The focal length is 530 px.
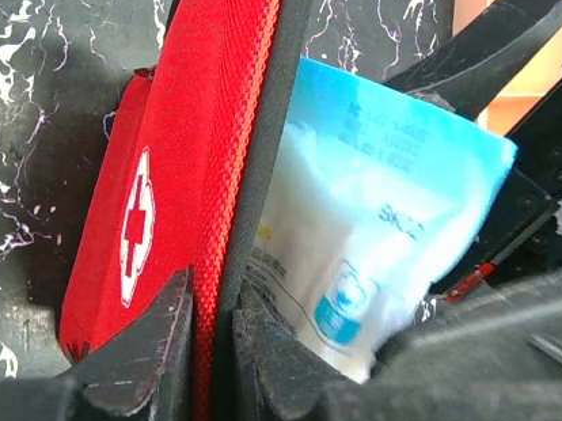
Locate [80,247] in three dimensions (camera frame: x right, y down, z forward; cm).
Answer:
(-15.0, 2.8, 38.5)

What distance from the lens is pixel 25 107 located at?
37.4cm

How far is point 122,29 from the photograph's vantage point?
1.332 feet

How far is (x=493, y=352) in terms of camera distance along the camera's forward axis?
0.363 feet

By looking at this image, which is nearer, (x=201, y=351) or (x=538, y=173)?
(x=201, y=351)

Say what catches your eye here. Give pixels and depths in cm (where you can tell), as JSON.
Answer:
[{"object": "lid", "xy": [204, 88], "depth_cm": 13.9}, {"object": "white cross", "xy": [136, 226]}]

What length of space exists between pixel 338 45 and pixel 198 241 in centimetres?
42.8

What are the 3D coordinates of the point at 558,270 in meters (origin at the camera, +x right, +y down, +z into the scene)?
(0.087, 0.019, 0.178)

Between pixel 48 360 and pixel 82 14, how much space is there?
269 mm

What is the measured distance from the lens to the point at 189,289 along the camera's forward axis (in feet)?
0.398

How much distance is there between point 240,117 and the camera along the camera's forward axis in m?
0.118

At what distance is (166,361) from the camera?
0.082 m

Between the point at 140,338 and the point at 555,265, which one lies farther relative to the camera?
the point at 555,265

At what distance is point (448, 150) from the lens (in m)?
0.115

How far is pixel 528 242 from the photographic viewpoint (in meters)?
0.184

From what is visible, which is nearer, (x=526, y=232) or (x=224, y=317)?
(x=224, y=317)

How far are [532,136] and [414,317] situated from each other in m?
0.113

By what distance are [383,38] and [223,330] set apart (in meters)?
0.478
